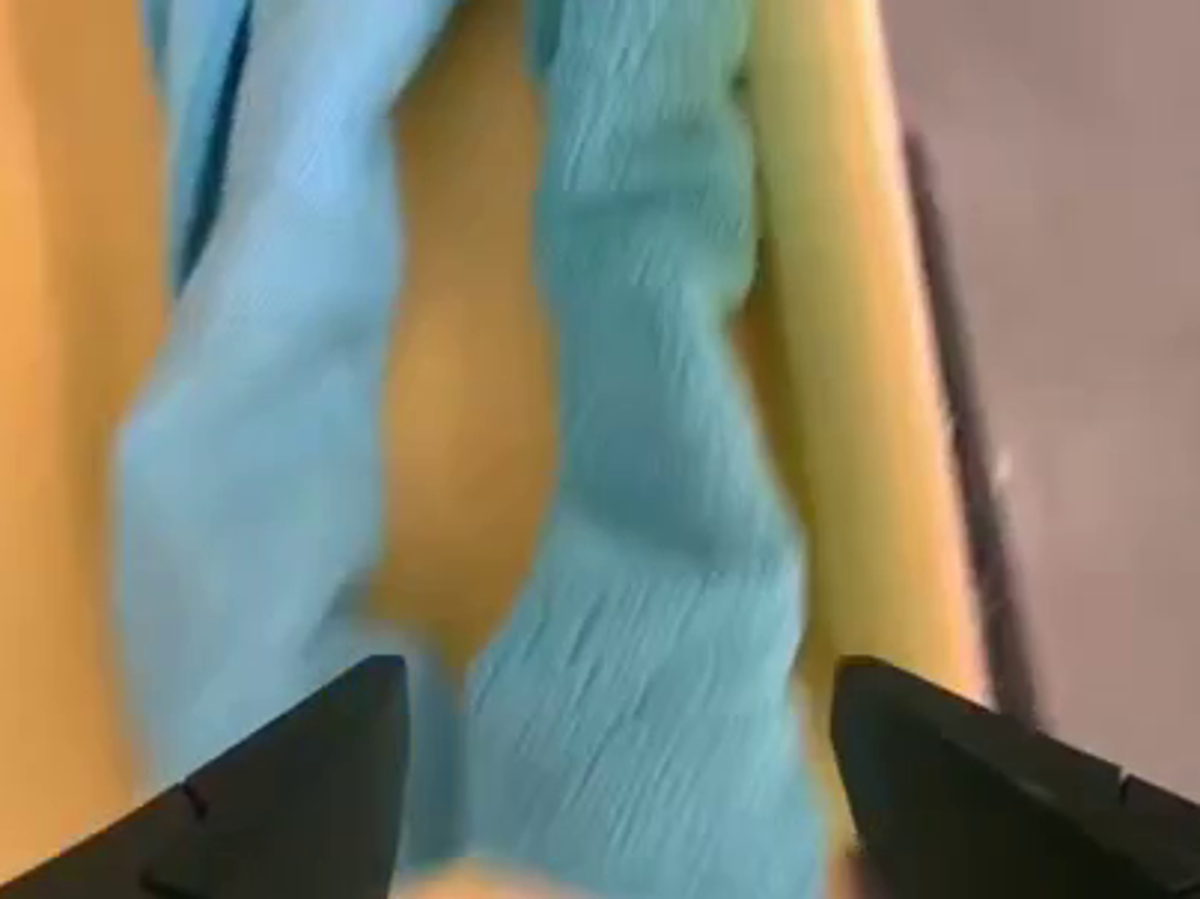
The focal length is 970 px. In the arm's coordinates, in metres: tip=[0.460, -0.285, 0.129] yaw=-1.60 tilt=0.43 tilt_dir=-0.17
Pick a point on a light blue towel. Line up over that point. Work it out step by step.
Light blue towel: pixel (614, 778)
Going straight down, the gripper lands at: (601, 664)
Gap right in the picture ≈ 0.001 m
Gap up in the picture ≈ -0.017 m
Picture right, in the arm's axes = (cos(yaw), sin(yaw)) = (cos(-1.60), sin(-1.60)) = (-0.029, -1.000)
Picture up, in the arm's axes = (-sin(yaw), cos(yaw)) = (1.000, -0.029)
Move = gap right · picture right + gap up · picture up = 0.001 · (-0.029, -1.000) + (-0.017) · (1.000, -0.029) = (-0.017, -0.001) m
Target = tip + move = (0.460, -0.285) + (-0.017, -0.001) = (0.443, -0.286) m
Length of the move = √((-0.017)² + (-0.001)²) = 0.017 m
Lined up already (within 0.02 m)? 0.017 < 0.02, so yes
